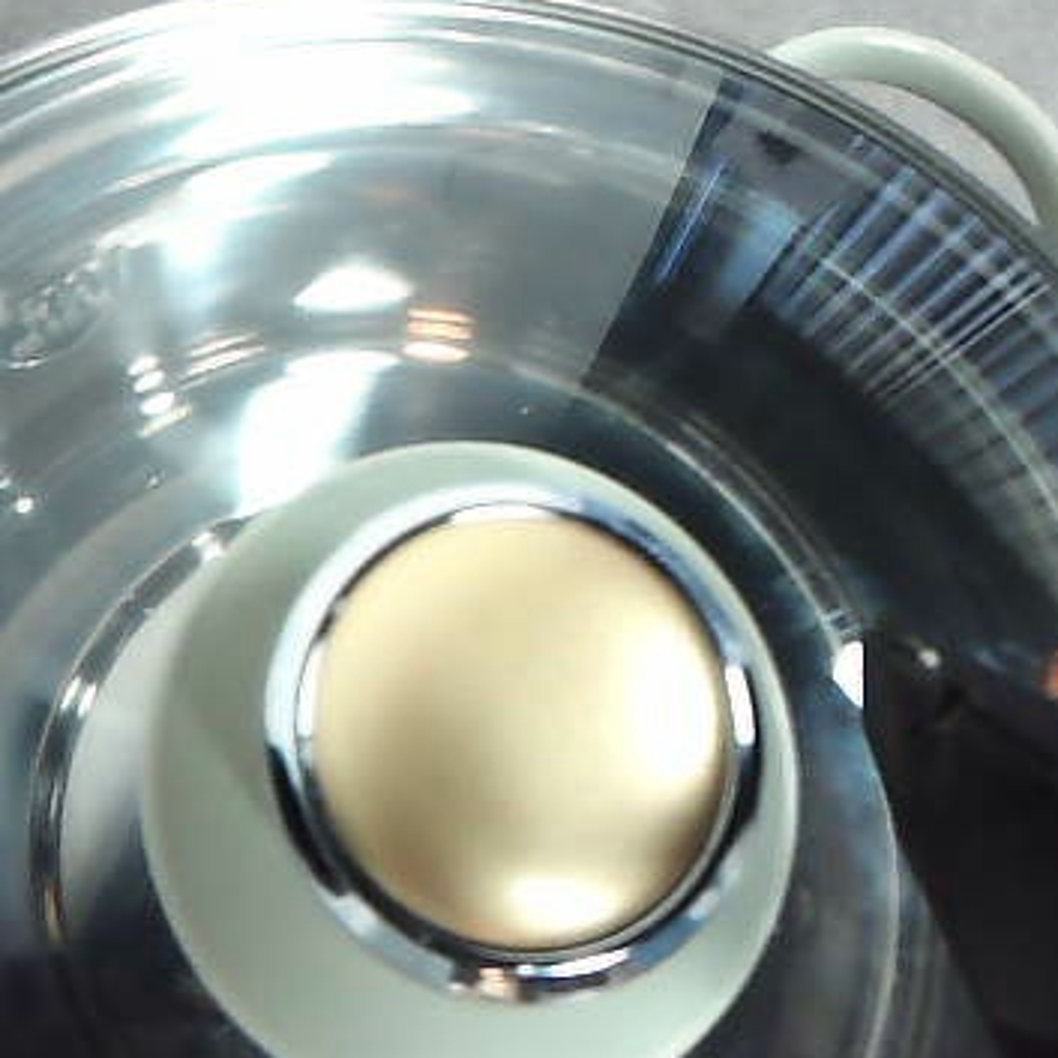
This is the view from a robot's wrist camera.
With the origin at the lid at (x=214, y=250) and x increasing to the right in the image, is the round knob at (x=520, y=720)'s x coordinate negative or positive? positive
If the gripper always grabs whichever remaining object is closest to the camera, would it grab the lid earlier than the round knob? no
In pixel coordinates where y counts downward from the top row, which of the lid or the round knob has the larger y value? the round knob
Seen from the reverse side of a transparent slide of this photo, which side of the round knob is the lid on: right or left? right
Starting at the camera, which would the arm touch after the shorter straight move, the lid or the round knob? the round knob
